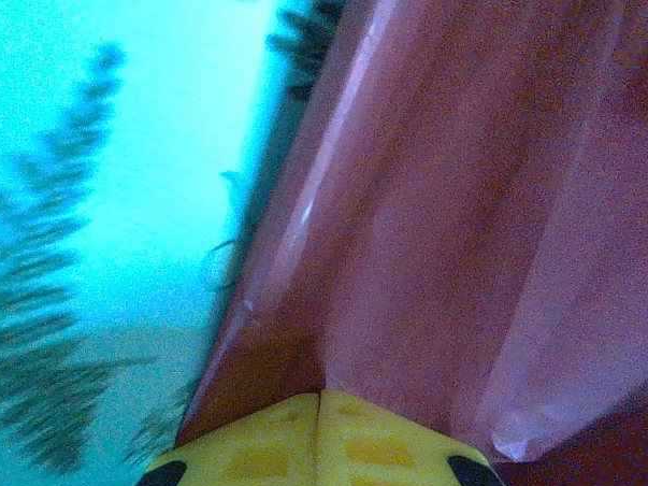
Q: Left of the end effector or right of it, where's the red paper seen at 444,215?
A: Easy: right.
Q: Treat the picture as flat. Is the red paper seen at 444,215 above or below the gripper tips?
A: The red paper seen at 444,215 appears above the gripper tips in the picture.
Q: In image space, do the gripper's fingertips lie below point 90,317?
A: Yes.
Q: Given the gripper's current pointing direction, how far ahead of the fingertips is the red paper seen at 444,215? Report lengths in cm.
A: 1.0 centimeters or so.
